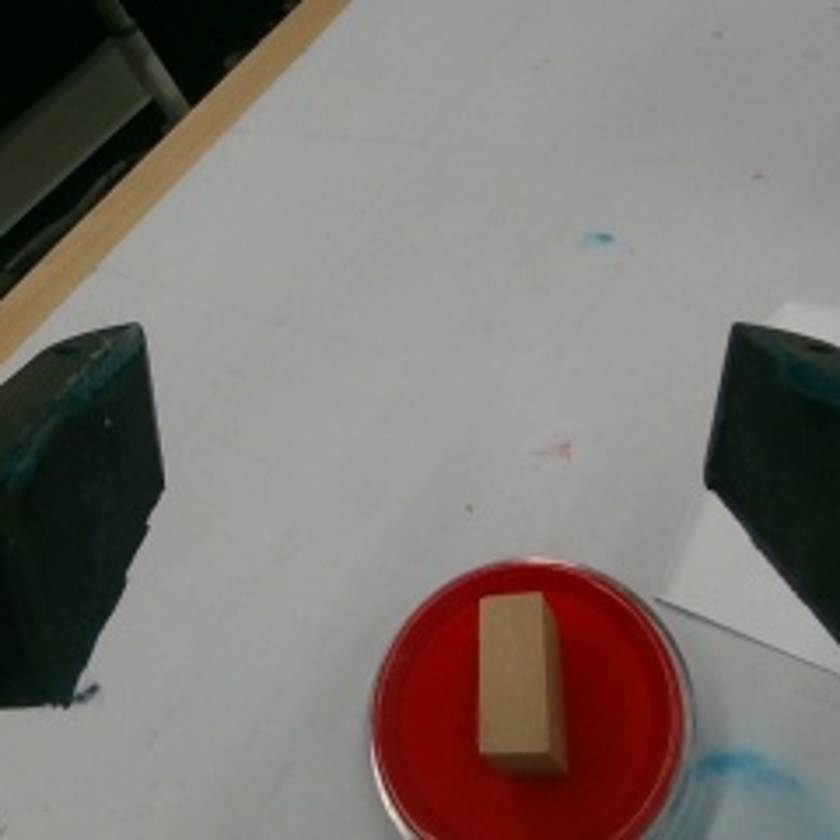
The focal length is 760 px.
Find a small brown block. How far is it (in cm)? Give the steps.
Pixel: (523, 691)
Opposite edges: (523, 593), (523, 771)
Span in pixels = 771 − 593 = 178 px
Physical span ≈ 3.8 cm
Depth = focal length × physical span / span in pixels = 760 × 3.8 / 178 = 16.2 cm
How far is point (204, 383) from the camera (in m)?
0.325
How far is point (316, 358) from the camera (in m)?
0.307
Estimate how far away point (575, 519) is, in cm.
22.3
